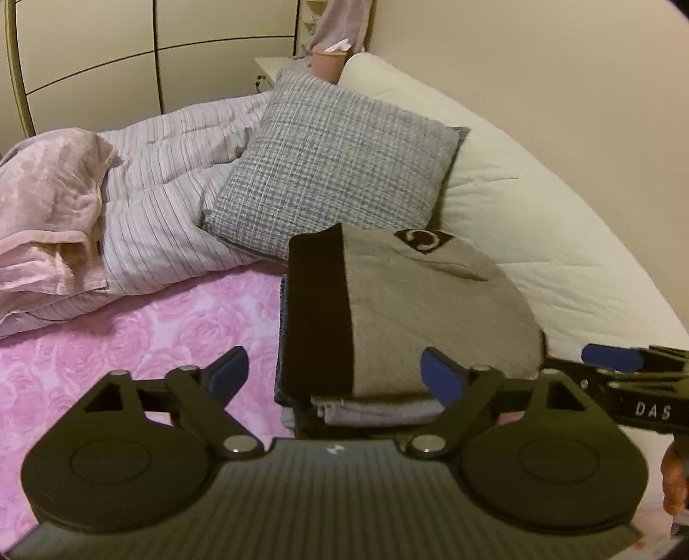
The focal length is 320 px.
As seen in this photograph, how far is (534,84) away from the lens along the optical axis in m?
0.505

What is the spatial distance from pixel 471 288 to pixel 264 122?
47.3cm

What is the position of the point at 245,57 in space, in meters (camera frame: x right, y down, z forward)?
(-0.548, -1.311, 1.573)

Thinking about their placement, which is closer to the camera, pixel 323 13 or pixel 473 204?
pixel 473 204

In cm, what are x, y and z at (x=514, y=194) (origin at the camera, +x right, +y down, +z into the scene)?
(31.9, -13.8, 49.2)

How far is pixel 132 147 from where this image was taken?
2.418 ft

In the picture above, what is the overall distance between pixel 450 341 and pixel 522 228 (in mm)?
307

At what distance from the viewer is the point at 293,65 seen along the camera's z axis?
1335 mm

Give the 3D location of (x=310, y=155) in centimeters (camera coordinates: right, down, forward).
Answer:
(-4.3, -20.0, 52.3)

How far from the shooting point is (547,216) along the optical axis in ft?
1.452

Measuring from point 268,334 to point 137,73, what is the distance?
5.891 ft

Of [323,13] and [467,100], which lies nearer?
[467,100]

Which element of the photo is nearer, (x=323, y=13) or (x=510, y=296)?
(x=510, y=296)

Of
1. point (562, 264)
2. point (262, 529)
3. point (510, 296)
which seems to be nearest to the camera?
point (262, 529)

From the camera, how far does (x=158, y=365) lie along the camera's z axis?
470 mm

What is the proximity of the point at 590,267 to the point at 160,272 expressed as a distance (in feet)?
2.419

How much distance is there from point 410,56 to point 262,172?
0.754 metres

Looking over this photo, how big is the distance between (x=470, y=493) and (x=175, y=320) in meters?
0.582

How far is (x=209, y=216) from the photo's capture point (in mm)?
557

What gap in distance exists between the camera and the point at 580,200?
0.445m

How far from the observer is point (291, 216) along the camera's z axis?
0.524m

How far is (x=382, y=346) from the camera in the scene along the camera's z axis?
0.918 feet

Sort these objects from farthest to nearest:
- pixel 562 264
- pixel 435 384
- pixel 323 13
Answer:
pixel 323 13 > pixel 562 264 > pixel 435 384
